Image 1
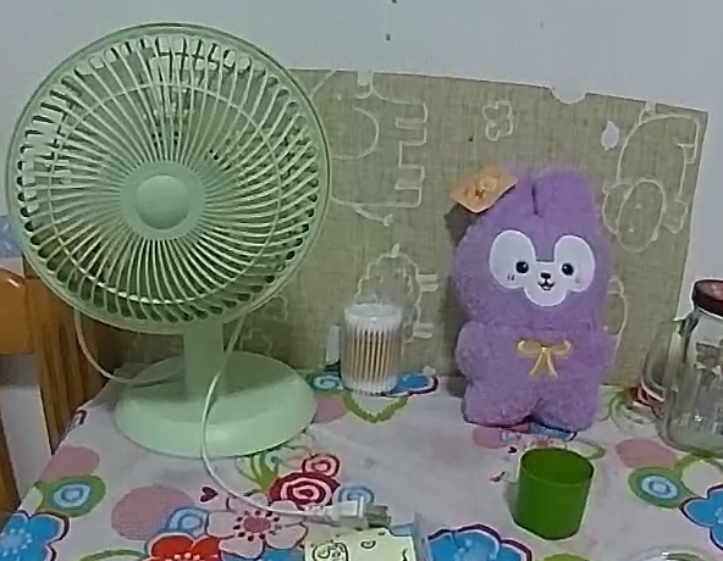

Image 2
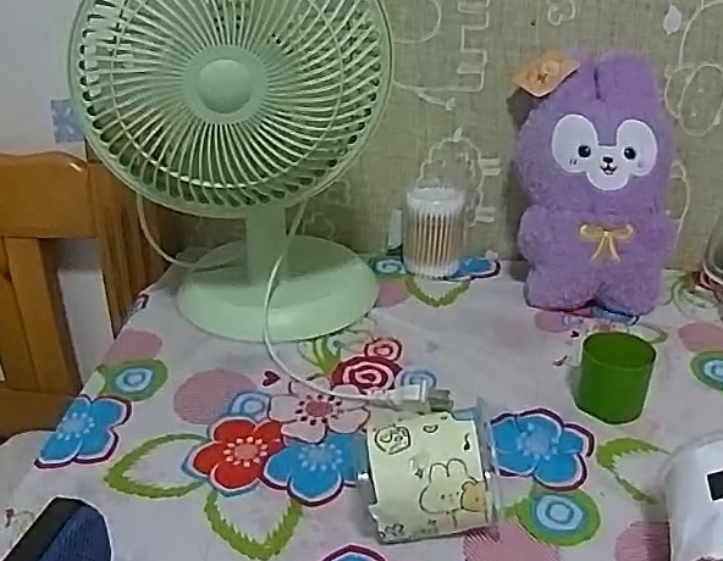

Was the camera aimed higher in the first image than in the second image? Yes
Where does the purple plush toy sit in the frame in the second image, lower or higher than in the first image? Higher
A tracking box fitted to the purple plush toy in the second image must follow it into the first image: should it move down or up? Down
